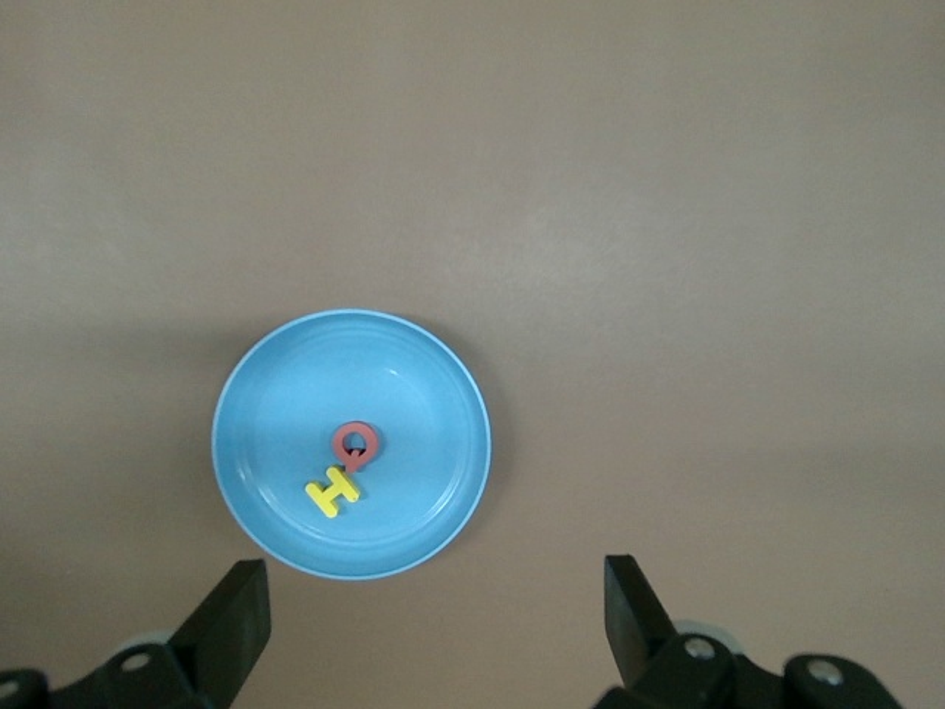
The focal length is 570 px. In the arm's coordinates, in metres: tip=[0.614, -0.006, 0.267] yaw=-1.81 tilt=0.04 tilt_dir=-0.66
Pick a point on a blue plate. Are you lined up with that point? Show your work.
Blue plate: pixel (332, 368)
Where the gripper would land: (452, 409)
Error right in the picture ≈ -0.087 m
Error up in the picture ≈ 0.032 m
Picture right, in the arm's axes = (cos(yaw), sin(yaw)) = (cos(-1.81), sin(-1.81)) = (-0.237, -0.972)
Picture up, in the arm's axes = (-sin(yaw), cos(yaw)) = (0.972, -0.237)
Move = error right × picture right + error up × picture up = -0.087 × (-0.237, -0.972) + 0.032 × (0.972, -0.237) = (0.052, 0.077) m
Goal = tip + move = (0.614, -0.006) + (0.052, 0.077) = (0.666, 0.071) m
Length of the move = √(0.052² + 0.077²) = 0.093 m
Lined up (within 0.02 m)? 0.093 ≥ 0.02, so no
